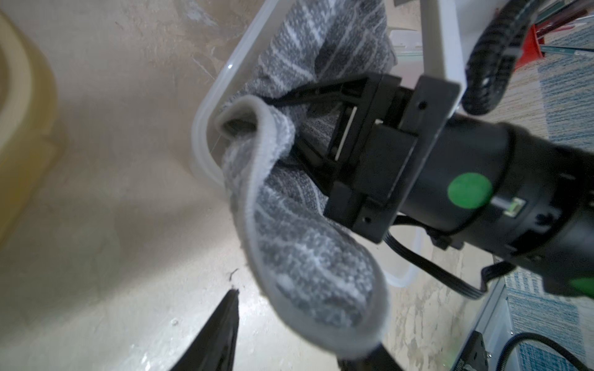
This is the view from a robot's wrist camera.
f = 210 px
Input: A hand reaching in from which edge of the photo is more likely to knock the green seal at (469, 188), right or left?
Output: right
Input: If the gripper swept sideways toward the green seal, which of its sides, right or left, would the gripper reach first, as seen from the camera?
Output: left
